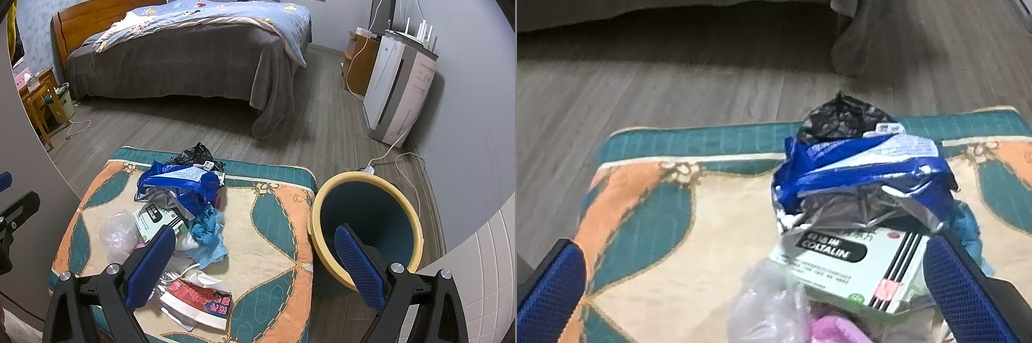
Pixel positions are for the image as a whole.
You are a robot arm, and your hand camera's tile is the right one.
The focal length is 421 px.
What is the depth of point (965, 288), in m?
0.084
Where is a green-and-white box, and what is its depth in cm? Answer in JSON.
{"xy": [851, 258], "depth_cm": 31.2}
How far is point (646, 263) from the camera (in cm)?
36.5
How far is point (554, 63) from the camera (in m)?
1.048
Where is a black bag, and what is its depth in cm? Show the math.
Position in the image: (840, 115)
Edges: (803, 121), (883, 110)
Apparent size = sqrt((883 - 803)^2 + (121 - 110)^2) = 81 px
Physical size ≈ 8.5 cm
Distance = focal length * physical size / apparent size = 421 * 8.5 / 81 = 44.2 cm
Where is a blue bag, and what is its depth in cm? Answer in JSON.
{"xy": [856, 166], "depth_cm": 32.5}
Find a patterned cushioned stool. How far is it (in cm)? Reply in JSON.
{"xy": [652, 286], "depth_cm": 34.8}
